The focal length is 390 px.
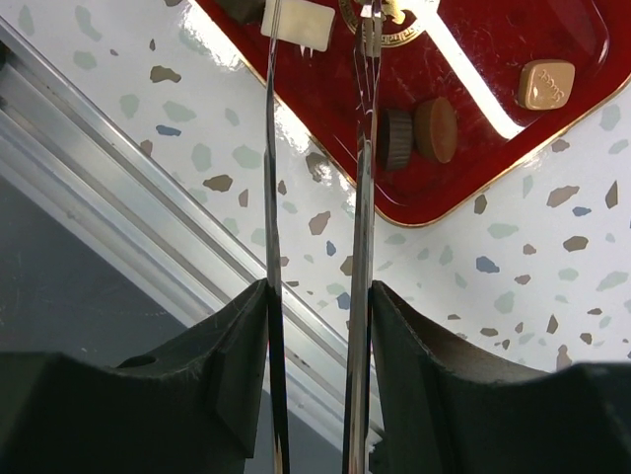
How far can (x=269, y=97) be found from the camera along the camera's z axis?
225 millimetres

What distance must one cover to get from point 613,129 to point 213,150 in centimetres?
25.0

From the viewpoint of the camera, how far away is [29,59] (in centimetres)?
23.7

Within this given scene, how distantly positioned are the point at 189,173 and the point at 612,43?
0.262 metres

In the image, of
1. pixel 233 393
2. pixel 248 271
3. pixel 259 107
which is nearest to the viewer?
pixel 233 393

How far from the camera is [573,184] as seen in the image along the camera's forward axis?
0.818 ft

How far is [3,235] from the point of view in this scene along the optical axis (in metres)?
0.289

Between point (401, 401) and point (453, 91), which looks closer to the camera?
point (401, 401)

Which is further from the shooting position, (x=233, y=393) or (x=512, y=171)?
(x=512, y=171)

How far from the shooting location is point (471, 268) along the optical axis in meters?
0.281

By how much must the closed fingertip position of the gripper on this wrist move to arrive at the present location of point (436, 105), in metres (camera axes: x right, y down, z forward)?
(0.064, -0.094, 0.064)

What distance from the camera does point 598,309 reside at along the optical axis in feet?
0.947

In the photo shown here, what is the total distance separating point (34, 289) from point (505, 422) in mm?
365

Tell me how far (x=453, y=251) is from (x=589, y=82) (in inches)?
5.02

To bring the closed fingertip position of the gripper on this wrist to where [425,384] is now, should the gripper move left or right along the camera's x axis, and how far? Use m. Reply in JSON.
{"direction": "right", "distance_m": 0.020}

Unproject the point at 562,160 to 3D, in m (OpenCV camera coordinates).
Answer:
(0.151, -0.052, 0.243)

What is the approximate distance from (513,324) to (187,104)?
283 millimetres

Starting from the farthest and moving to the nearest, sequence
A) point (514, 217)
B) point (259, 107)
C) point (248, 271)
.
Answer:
point (248, 271) > point (514, 217) > point (259, 107)

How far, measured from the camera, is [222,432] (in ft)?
0.252

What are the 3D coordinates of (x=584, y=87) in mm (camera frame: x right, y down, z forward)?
(149, -89, 219)

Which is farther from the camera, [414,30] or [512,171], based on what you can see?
[512,171]

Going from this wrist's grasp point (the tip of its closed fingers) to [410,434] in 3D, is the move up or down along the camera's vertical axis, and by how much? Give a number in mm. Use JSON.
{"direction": "down", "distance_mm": 23}

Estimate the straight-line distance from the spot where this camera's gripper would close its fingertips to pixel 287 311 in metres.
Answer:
0.164

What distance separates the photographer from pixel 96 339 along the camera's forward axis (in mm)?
326

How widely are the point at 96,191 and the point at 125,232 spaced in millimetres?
35

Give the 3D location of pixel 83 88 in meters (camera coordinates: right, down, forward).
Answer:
(-0.152, -0.098, 0.243)

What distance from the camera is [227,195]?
10.56 inches
